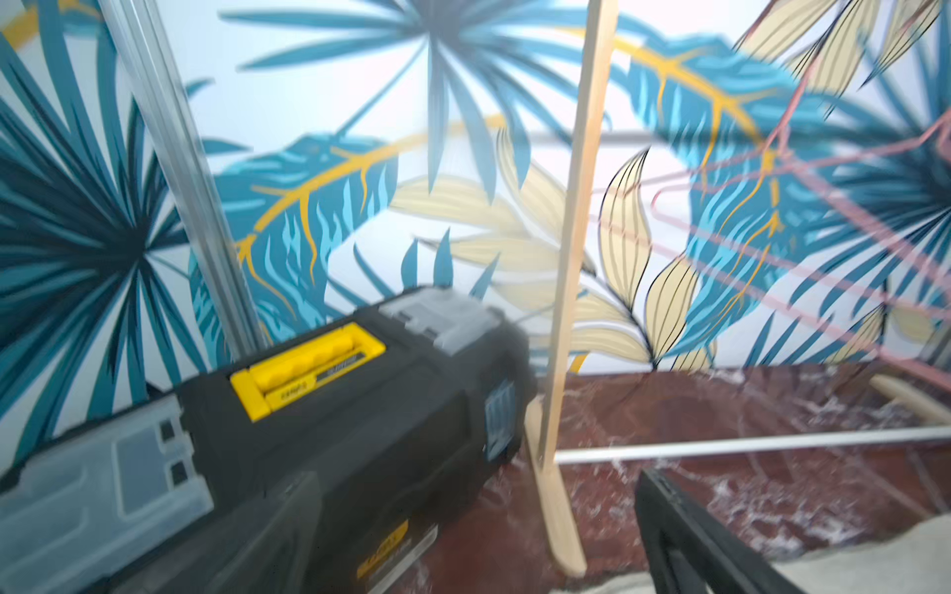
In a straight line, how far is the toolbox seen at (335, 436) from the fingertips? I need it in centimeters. 18.4cm from the fingertips.
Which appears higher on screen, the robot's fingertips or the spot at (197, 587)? The robot's fingertips are higher in the picture.
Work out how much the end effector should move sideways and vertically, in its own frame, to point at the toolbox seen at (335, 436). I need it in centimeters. It's 10.1cm left and 10.7cm down.
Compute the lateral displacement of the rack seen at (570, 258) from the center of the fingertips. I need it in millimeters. Should be 84mm right.
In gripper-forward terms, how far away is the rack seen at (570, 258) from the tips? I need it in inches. About 8.2in along the axis.
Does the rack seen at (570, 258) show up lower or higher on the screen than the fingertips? The rack seen at (570, 258) is higher in the camera image.
